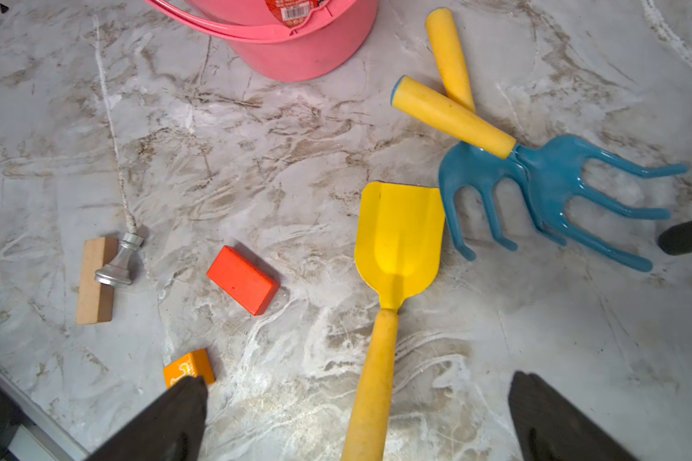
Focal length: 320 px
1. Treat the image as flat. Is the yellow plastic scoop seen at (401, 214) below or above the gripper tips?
above
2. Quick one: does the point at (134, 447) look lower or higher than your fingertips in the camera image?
lower
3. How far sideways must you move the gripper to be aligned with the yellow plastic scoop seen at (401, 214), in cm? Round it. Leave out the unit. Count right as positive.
3
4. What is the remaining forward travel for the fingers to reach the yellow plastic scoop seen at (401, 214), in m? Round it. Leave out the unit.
0.18
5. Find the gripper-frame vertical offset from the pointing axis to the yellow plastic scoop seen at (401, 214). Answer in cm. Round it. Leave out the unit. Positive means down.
4
